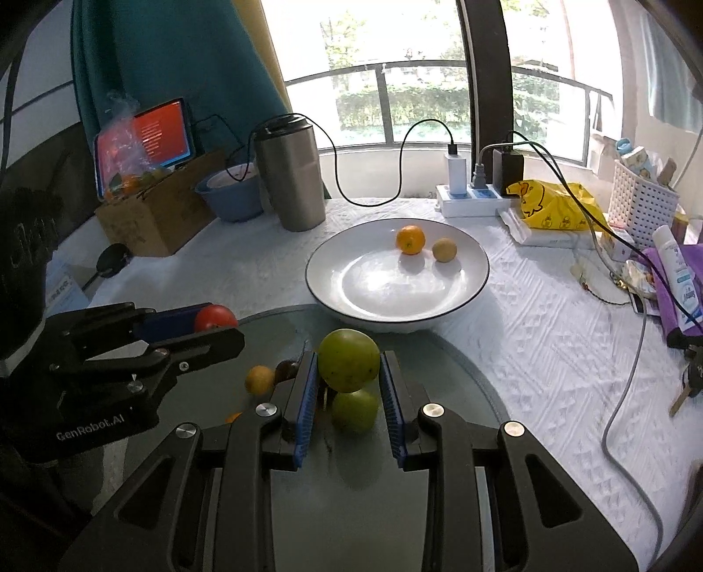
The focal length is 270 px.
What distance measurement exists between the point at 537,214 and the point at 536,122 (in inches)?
71.94

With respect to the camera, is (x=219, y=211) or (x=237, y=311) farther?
(x=219, y=211)

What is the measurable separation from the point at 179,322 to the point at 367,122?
1945mm

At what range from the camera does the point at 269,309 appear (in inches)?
10.63

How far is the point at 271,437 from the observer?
69 millimetres

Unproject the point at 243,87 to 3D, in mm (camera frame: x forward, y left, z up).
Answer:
(342, 177, 339)

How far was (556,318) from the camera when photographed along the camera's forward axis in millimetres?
193

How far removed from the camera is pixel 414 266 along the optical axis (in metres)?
0.279

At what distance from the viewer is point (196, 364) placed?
113mm

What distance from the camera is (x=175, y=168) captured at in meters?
0.428

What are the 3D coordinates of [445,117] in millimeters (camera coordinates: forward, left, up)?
(1488, -667, 1153)

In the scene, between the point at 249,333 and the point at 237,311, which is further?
the point at 237,311

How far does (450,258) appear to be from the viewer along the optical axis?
0.880ft

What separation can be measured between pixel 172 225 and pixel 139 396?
0.433m

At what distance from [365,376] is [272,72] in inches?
17.55

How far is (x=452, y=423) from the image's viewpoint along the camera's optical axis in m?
0.069

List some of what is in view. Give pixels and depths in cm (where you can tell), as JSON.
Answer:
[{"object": "green fruit", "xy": [348, 360], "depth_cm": 10.9}, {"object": "white basket", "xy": [642, 207]}, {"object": "cardboard box", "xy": [158, 220], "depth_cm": 36.9}, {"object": "yellow bag", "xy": [554, 207], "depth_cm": 24.4}]

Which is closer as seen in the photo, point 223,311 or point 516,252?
point 223,311
